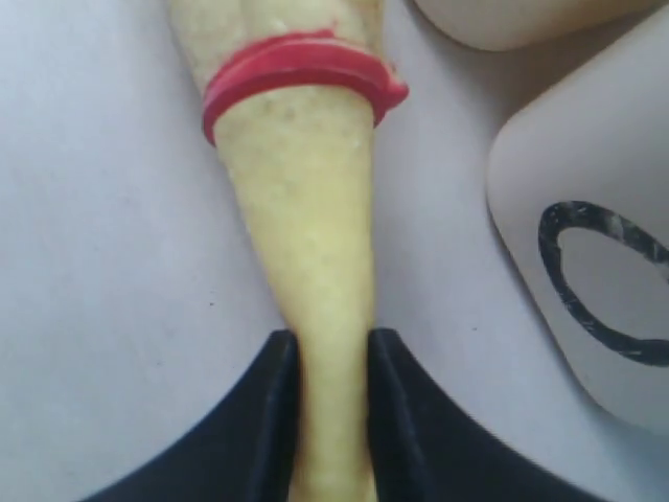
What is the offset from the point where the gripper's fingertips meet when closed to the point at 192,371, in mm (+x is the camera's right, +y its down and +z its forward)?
(-49, 19, 64)

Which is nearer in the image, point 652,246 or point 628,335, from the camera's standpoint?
point 652,246

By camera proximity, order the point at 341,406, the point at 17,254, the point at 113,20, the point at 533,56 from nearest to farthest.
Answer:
the point at 341,406 < the point at 17,254 < the point at 113,20 < the point at 533,56

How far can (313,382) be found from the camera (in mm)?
107

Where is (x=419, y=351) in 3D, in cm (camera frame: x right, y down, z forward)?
(3.6, 5.0, 21.3)

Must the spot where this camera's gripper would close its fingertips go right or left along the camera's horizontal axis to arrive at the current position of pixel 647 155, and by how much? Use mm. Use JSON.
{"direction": "right", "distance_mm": 92}

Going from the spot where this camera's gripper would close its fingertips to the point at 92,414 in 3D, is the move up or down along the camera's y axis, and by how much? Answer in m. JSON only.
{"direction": "down", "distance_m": 0.029}

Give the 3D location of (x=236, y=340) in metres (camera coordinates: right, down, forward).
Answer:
(-0.036, 0.041, 0.191)

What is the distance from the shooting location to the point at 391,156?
229mm

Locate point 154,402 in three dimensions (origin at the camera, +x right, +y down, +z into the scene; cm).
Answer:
(-6.1, 5.9, 17.8)

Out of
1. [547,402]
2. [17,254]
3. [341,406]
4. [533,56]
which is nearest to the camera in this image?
[341,406]

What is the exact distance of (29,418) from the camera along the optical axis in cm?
16.6

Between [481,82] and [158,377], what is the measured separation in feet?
0.65

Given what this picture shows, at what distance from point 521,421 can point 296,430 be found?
14.6cm

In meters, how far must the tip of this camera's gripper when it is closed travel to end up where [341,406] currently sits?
0.01

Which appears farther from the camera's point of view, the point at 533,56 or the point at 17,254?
the point at 533,56

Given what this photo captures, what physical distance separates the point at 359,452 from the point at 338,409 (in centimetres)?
1.0

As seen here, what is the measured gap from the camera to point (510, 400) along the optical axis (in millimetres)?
221

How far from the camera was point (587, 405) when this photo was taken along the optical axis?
0.766ft

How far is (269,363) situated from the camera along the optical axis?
9.8 centimetres

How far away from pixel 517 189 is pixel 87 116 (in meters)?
0.17

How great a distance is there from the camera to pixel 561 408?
22.9cm

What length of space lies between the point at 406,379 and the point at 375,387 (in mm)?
16

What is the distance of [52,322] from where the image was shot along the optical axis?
0.17 metres

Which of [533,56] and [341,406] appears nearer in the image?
[341,406]

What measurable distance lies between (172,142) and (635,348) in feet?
0.61

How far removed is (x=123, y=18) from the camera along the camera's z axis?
0.20m
